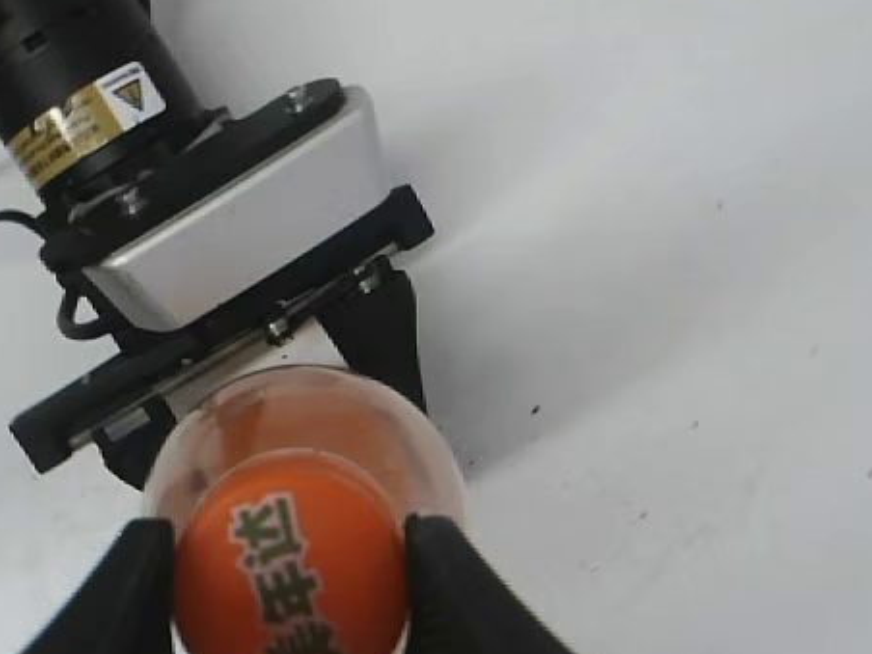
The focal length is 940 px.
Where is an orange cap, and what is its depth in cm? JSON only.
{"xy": [290, 552], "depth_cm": 10.7}
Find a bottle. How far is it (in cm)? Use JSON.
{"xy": [290, 483], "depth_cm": 10.9}
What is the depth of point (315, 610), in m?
0.106
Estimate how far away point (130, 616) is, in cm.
9.3
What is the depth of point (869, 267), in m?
0.337
